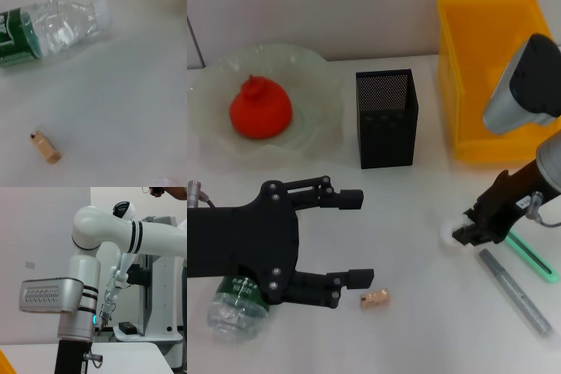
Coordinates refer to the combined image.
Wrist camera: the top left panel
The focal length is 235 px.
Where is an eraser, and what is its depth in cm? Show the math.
Position in the image: (45, 147)
Opposite edges: (33, 132), (57, 162)
Size in pixels = sqrt((57 - 33)^2 + (162 - 132)^2) = 38 px
True size ≈ 3.8 cm
Distance = focal length * true size / size in pixels = 235 * 3.8 / 38 = 23.5 cm
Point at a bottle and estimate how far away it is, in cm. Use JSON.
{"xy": [43, 29], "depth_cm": 26.2}
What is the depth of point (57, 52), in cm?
30.0
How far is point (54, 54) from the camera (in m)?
0.297
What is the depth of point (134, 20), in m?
0.312
